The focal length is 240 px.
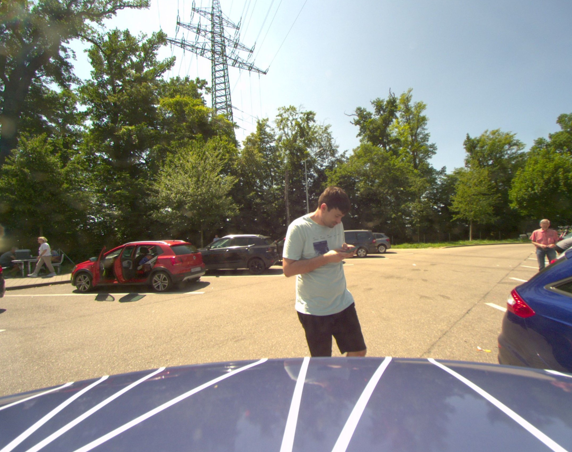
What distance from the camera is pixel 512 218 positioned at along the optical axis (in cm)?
3335

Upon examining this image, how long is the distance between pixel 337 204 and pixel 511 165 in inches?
1281

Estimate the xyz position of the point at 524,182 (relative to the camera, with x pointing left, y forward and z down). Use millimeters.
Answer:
(-26022, 24041, -4727)

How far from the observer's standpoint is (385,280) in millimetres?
7878

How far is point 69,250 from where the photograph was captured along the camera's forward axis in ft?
64.3

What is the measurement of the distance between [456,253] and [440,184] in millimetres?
23397

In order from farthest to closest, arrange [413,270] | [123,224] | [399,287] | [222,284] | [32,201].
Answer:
[123,224]
[32,201]
[413,270]
[222,284]
[399,287]

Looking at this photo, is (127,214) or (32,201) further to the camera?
(127,214)

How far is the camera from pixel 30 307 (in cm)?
685

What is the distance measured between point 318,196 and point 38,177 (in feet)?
70.7

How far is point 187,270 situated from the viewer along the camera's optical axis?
24.7 feet

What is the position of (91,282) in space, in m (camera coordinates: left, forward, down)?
(5.58, 7.52, 1.65)

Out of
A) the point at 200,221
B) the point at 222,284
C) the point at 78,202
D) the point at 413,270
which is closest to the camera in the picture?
the point at 222,284

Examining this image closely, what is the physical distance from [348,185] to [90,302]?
27.6 m

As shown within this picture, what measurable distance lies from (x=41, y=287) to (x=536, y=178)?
122 feet

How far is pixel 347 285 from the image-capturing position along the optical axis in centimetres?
161

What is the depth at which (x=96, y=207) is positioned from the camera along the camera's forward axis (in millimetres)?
21286

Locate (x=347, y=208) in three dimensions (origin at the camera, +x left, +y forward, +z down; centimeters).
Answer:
(-685, 2588, -195)

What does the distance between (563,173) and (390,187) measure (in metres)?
16.3

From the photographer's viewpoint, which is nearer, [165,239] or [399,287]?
[399,287]

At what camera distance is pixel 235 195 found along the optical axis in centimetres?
2327

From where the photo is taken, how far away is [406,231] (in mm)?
34262

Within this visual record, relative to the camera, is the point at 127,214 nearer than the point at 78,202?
No
